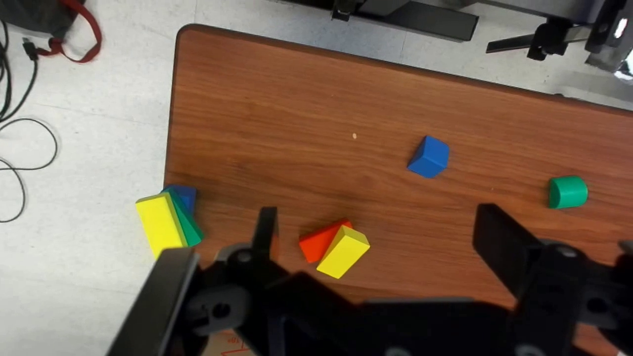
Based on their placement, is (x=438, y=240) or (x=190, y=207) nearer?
(x=190, y=207)

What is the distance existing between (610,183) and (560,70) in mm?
875

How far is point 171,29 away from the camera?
1.038 metres

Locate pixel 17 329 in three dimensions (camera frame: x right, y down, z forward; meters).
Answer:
(-1.065, 0.541, 1.297)

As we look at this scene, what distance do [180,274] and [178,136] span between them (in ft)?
0.964

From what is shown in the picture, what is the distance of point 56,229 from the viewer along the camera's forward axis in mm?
1199

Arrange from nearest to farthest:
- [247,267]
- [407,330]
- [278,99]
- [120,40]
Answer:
[407,330] → [247,267] → [278,99] → [120,40]

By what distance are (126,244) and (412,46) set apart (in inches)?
44.04

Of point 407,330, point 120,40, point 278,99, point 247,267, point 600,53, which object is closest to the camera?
point 407,330

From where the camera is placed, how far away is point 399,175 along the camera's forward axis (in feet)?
1.277

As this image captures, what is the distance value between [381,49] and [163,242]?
0.917 m

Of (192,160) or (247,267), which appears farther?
(192,160)

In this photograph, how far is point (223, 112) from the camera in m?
0.365

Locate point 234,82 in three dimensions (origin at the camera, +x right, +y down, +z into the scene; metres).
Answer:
(-0.080, -0.094, 0.358)

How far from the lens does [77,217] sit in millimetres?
1189

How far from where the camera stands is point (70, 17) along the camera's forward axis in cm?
100.3

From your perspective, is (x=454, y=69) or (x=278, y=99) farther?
(x=454, y=69)

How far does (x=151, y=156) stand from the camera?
3.738 feet

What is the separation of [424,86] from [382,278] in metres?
0.221

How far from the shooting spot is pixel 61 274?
4.088 feet

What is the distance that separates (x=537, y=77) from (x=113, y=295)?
1.571 meters

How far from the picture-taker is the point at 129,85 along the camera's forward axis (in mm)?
1076

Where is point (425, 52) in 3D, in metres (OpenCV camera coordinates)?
(0.325, -0.372, 1.073)
